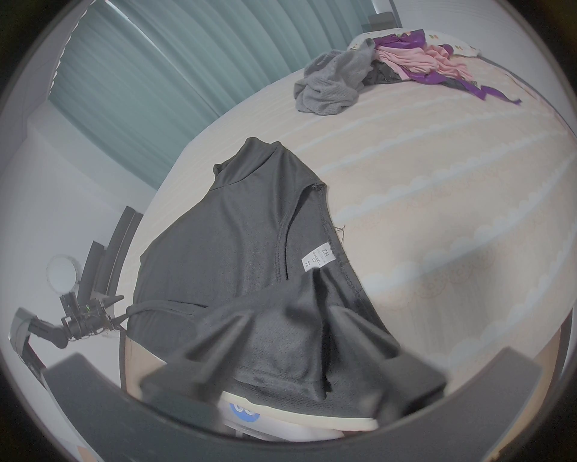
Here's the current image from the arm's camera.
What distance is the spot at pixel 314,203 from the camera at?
Around 17.7 cm
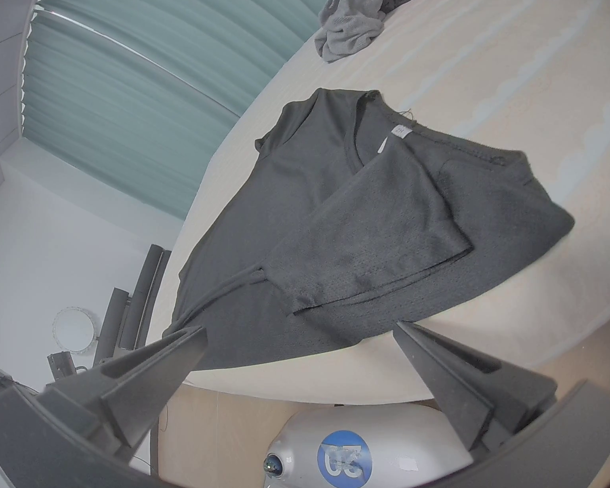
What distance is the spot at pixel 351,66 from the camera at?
Around 27.1 cm
